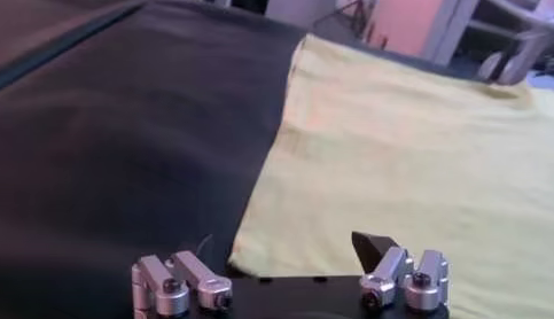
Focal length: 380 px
The surface at (536, 180) and the surface at (181, 239): which of them is farther from the lens?
Farther: the surface at (536, 180)
distance from the surface at (181, 239) to the surface at (47, 121)? No need to be exact.
I get 17 centimeters.
which one is more distant the surface at (14, 174) or the surface at (416, 43)
The surface at (416, 43) is further away.
Less than 20 centimeters from the camera: is that where the surface at (447, 185) is? Answer yes or no.
No.
How far is the surface at (14, 174) to the surface at (109, 145)? No need to be exact.
approx 7 centimeters
